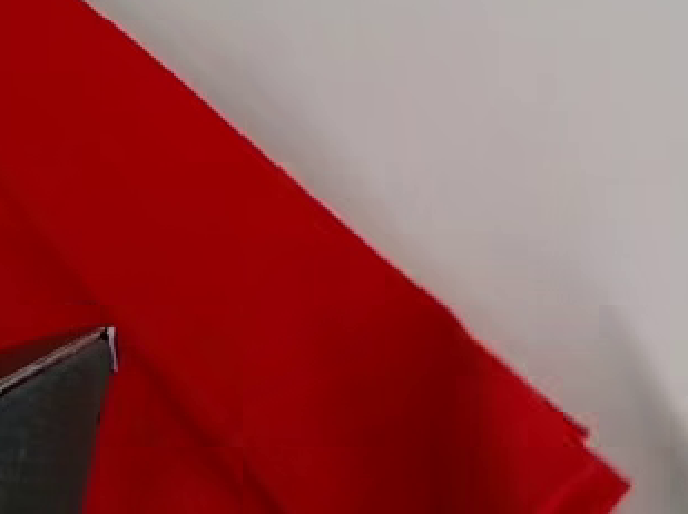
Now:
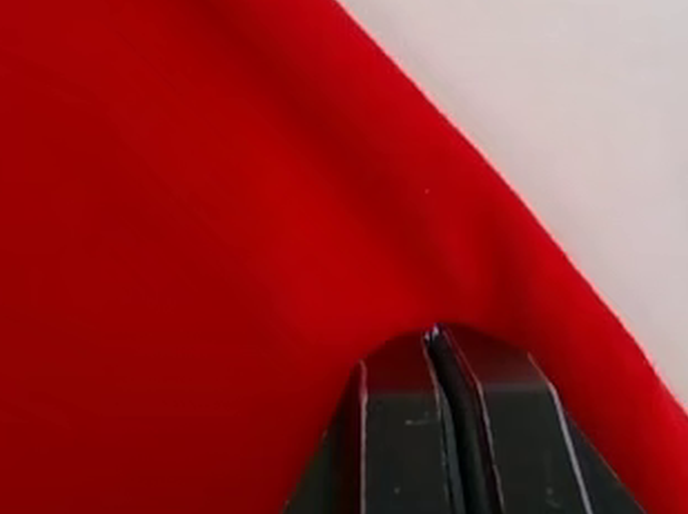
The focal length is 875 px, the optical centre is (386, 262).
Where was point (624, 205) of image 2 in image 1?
[312, 76]
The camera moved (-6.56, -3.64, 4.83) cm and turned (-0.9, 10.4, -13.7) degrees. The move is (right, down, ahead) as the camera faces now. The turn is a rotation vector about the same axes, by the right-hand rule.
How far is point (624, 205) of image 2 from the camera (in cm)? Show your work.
Same point in image 1: (312, 76)
Lens distortion: small
Corrected for the turn = (312, 76) rotated by (0.9, -10.4, 13.7) degrees = (199, 24)
Parallax in x = 199 - 624 = -425 px
Pixels from centre = 199 - 386 = -187 px
Depth = (focal length * move right - pixels from centre * move ahead) / parallax = (875 * (-6.56) - (-187) * 4.83) / (-425) = (-5740 - (-903.21)) / (-425) = -4836.79 / (-425) = 11.4 cm
